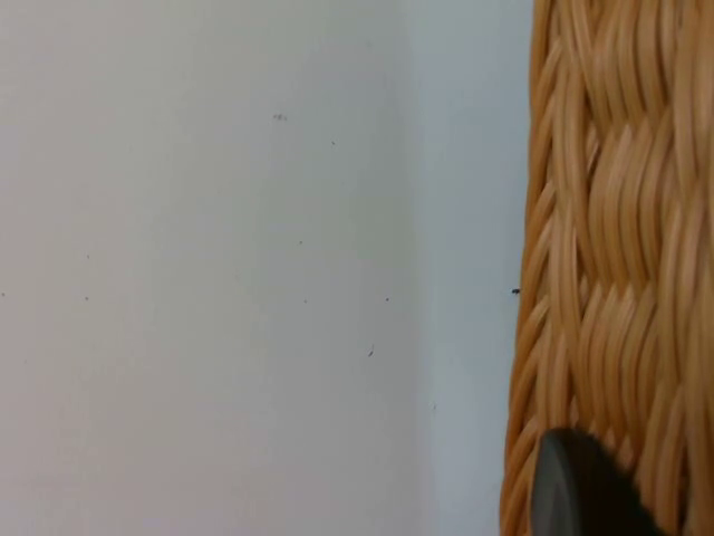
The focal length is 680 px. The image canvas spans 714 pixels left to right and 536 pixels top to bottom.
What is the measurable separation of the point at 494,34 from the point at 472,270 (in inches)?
5.08

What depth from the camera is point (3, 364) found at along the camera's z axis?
24.4cm

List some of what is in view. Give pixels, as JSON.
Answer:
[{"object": "weave", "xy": [619, 247]}]

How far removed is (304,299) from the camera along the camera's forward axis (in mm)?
304

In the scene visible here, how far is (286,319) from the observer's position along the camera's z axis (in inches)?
11.79

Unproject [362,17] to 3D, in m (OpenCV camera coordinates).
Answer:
(0.000, -0.125, 0.326)

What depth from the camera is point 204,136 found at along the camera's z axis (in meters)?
0.285

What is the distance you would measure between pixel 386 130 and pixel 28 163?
0.520ft

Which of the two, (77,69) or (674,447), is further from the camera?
(77,69)

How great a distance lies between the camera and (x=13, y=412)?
245 mm

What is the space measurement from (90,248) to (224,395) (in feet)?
0.259

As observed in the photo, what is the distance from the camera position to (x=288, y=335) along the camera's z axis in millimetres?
299

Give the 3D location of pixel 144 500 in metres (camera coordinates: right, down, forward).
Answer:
(-0.083, 0.085, 0.266)

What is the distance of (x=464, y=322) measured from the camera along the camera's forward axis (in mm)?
351

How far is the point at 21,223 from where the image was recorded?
249 mm

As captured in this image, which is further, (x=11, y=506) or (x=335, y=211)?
(x=335, y=211)

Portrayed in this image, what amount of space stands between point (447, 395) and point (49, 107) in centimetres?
21.8
